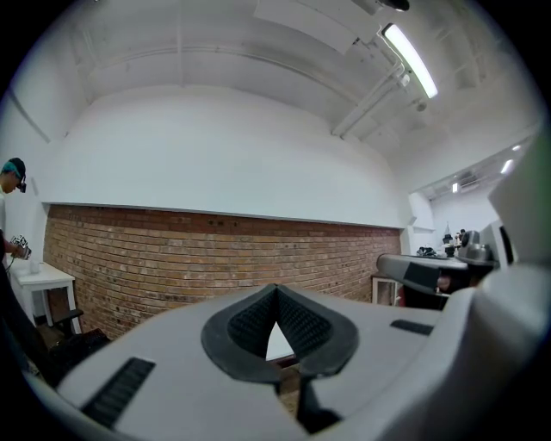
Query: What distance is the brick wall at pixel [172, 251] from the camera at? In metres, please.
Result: Roughly 0.816 metres.
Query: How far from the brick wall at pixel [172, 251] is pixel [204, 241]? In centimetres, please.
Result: Just about 25.9 centimetres.
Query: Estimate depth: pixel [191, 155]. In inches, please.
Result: Roughly 34.6 inches from the viewpoint.
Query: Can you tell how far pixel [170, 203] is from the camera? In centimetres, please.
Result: Pixel [170, 203] sits about 76.1 centimetres away.
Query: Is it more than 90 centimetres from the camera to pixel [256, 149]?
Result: Yes.
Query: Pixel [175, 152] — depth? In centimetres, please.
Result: Depth: 83.3 centimetres.
